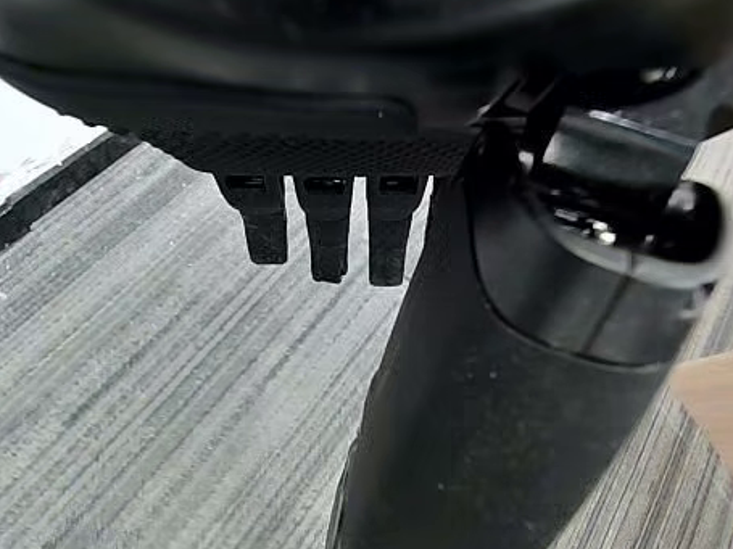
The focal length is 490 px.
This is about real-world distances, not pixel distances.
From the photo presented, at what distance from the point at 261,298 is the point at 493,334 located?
623 mm

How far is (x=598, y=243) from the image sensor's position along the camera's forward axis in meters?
0.054

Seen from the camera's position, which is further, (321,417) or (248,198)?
(321,417)

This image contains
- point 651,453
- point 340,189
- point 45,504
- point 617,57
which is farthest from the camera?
point 651,453

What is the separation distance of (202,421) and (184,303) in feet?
0.483

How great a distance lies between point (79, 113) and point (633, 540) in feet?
2.854

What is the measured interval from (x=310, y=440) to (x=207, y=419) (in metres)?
0.128

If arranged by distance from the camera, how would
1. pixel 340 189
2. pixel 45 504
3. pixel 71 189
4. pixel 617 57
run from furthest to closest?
pixel 71 189 > pixel 45 504 > pixel 340 189 > pixel 617 57

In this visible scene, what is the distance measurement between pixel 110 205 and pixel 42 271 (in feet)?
0.369

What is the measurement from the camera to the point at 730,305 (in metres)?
0.908

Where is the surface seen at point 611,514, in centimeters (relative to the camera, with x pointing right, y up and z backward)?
(35.1, -34.3, -71.3)

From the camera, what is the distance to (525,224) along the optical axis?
54 mm

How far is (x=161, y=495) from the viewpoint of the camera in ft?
1.844

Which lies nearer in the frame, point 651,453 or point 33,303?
point 33,303

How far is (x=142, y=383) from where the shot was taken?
590 millimetres

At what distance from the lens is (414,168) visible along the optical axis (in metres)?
0.087

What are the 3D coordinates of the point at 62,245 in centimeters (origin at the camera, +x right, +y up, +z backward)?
(-37.5, 3.7, -61.1)

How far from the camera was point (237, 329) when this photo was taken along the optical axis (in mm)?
639

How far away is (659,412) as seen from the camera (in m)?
0.788

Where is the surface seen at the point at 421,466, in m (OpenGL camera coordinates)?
(0.008, -0.027, -0.071)

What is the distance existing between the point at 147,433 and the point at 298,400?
17.7 centimetres

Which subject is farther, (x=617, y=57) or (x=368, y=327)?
(x=368, y=327)

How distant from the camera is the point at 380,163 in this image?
3.38 inches
